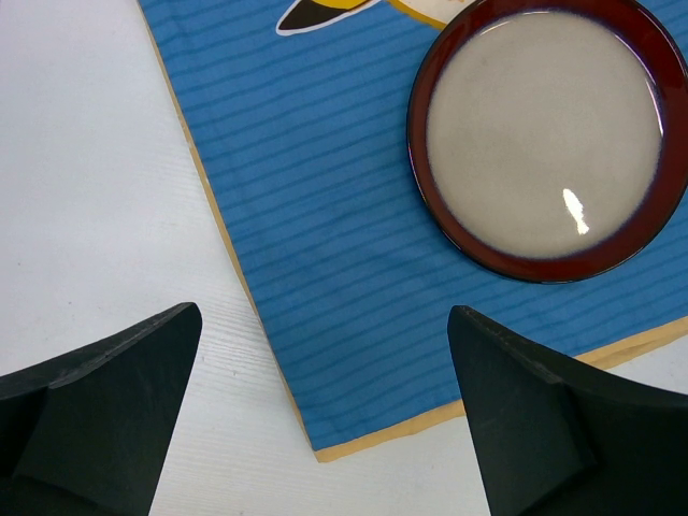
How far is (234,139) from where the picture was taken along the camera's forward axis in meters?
0.284

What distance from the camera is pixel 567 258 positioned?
297 mm

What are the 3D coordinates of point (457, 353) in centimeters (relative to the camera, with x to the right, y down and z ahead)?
(3.9, 2.9, 14.0)

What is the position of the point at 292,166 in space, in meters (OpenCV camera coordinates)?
(-0.032, -0.068, 0.288)

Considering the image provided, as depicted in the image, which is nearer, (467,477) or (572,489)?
(572,489)

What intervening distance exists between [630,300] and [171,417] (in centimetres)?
32.0

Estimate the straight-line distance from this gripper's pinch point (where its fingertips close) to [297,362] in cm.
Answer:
15.5

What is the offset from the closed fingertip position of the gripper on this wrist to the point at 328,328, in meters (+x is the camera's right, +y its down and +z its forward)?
(-0.002, 0.027, 0.145)

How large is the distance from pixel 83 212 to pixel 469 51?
0.944 ft

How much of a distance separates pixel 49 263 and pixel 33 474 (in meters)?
0.265

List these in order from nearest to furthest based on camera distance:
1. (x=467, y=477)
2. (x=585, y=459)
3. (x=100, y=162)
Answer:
(x=585, y=459) < (x=100, y=162) < (x=467, y=477)

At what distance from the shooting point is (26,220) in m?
0.284

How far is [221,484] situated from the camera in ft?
1.000

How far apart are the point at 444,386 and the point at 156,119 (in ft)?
0.900

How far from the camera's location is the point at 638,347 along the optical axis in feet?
1.024

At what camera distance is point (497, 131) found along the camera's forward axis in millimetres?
292

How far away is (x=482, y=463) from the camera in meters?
0.116

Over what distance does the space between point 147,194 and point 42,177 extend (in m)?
0.072

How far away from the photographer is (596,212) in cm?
29.9

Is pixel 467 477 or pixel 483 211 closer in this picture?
pixel 483 211

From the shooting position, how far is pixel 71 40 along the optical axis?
278 millimetres

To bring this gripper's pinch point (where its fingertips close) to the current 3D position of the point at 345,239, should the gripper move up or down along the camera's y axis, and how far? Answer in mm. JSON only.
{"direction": "up", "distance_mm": 35}

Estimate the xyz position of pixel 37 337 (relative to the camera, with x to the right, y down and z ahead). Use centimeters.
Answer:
(-21.1, 5.0, 28.9)

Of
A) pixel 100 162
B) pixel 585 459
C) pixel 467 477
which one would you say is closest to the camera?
pixel 585 459

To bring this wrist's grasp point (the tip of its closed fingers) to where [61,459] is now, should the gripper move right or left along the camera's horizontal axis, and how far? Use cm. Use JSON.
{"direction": "left", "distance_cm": 4.6}

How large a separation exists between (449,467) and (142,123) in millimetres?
332
